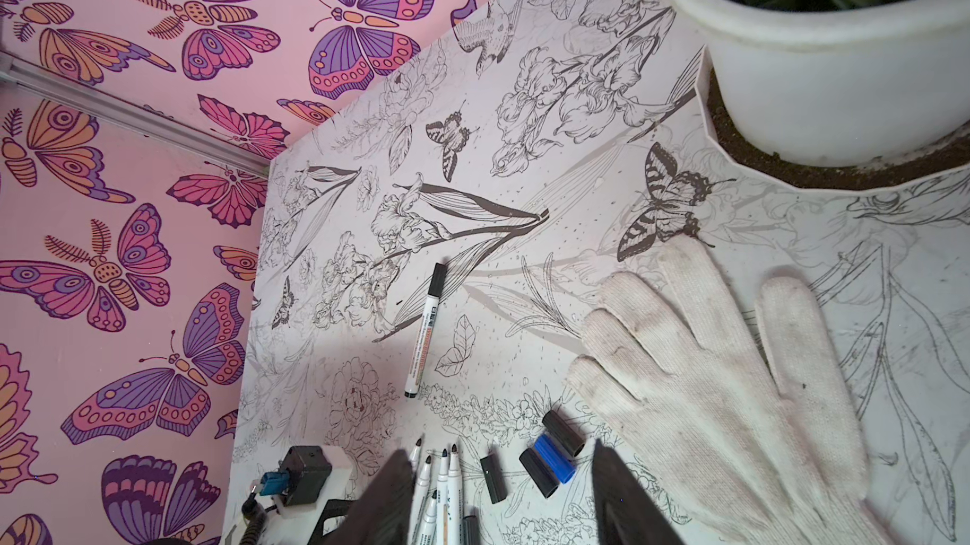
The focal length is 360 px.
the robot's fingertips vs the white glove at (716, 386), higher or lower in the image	lower
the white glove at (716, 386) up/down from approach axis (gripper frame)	down by 3 inches
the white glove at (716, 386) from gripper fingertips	8 inches
